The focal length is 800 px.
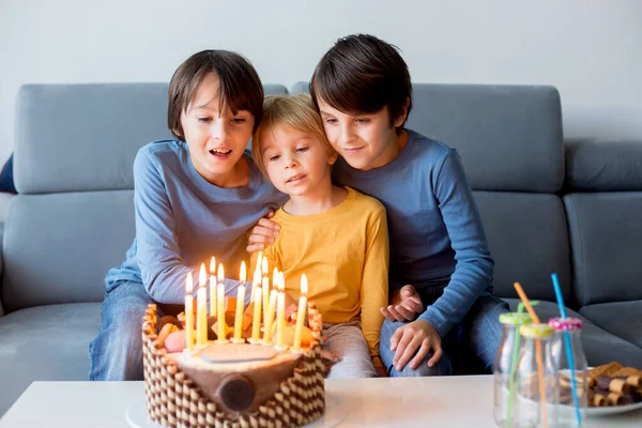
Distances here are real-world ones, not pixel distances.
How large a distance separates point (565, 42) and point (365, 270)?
1.45 meters

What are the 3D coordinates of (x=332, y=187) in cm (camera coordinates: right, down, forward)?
(3, -6, 195)

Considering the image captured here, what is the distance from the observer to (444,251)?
197 centimetres

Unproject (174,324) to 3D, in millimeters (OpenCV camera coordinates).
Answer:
(-253, 192, 1394)

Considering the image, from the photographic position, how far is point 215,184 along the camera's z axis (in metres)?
1.94

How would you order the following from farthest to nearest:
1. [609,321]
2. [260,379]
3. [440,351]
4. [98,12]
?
1. [98,12]
2. [609,321]
3. [440,351]
4. [260,379]

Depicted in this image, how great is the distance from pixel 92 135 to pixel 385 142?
0.96 meters

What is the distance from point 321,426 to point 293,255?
72 centimetres

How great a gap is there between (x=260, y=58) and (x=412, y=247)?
1066mm

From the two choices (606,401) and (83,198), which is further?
(83,198)

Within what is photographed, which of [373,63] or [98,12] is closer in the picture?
[373,63]

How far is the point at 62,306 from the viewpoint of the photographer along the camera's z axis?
2260 mm

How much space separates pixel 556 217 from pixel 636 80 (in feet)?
2.57

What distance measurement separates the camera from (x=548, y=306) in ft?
7.55

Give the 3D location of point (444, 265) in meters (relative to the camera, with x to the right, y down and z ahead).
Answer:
(0.30, 0.13, 1.97)

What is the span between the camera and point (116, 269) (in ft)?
6.61

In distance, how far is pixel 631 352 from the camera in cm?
194

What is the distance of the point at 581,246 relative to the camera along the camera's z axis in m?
2.46

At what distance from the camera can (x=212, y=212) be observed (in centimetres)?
192

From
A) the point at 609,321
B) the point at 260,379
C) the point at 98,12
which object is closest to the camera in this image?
the point at 260,379

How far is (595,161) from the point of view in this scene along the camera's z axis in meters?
2.55

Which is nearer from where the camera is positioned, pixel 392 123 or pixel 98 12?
pixel 392 123

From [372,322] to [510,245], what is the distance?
780 mm
